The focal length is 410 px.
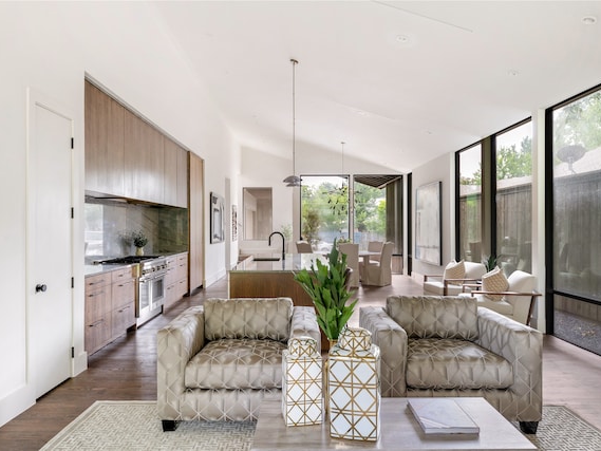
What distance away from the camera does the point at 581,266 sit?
4285 millimetres

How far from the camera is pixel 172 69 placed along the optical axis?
6.02 m

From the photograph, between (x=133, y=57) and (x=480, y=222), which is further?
(x=480, y=222)

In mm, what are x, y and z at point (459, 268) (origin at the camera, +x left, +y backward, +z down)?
(-2277, -5876, 620)

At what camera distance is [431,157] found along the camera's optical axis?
8.73 meters

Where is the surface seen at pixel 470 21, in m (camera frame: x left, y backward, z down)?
(-1.37, -3.32, -1.65)

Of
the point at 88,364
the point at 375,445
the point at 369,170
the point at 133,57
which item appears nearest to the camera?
the point at 375,445

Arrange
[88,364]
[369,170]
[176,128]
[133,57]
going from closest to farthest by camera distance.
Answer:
[88,364] → [133,57] → [176,128] → [369,170]

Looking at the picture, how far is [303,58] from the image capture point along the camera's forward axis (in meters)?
5.02

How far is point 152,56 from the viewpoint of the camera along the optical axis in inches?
206

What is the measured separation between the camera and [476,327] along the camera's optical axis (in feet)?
9.65

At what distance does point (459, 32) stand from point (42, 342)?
415cm

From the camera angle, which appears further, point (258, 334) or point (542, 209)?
point (542, 209)

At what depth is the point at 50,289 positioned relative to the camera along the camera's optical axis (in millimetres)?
3077

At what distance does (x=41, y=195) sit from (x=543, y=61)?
14.1 ft

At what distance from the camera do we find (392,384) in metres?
2.49

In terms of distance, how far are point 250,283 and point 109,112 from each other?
230 cm

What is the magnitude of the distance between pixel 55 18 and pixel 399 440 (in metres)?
3.72

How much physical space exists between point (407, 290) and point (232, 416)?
248 inches

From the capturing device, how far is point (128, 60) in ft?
14.9

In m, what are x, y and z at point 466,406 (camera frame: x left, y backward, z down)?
(-0.77, -1.92, 0.84)

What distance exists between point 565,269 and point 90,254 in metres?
5.33

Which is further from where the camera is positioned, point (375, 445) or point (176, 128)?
point (176, 128)
